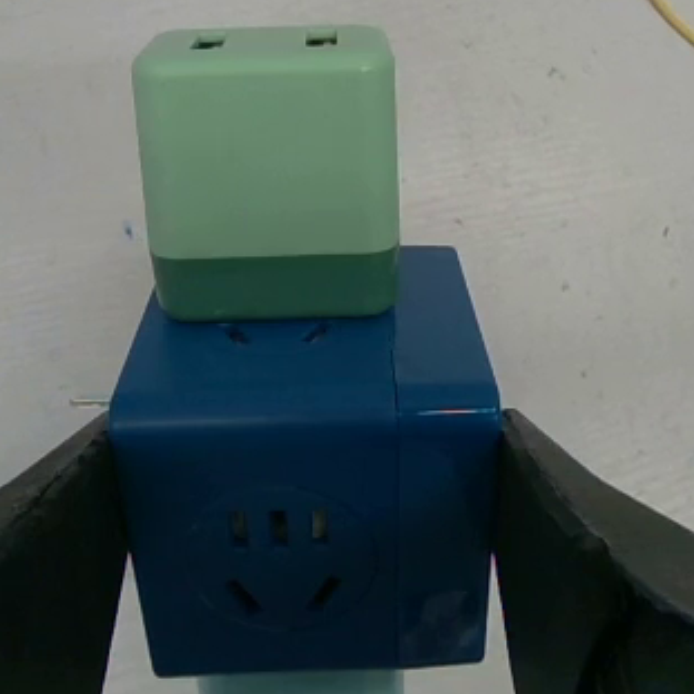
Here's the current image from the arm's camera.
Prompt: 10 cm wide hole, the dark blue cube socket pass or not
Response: yes

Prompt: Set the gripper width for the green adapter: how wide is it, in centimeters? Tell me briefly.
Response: Best guess: 3.9 cm.

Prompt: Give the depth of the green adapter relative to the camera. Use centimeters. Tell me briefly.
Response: About 13.1 cm.

